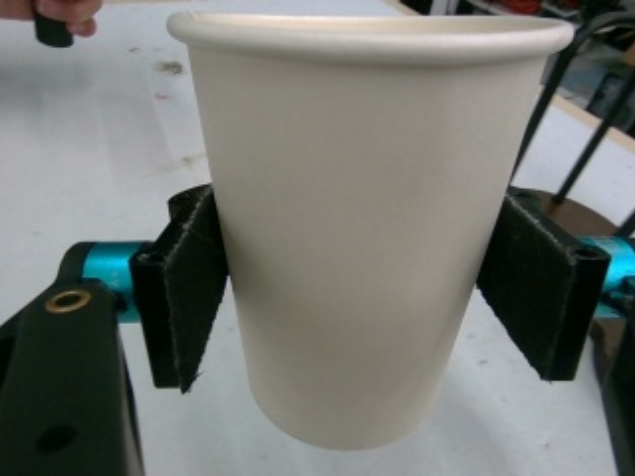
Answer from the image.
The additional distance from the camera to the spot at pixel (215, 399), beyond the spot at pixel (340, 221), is 11 centimetres.
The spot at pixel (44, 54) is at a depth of 38 centimetres.
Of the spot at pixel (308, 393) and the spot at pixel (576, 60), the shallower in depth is the spot at pixel (308, 393).
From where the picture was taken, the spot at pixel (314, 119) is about 6 centimetres away.
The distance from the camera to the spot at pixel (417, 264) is 8 centimetres.
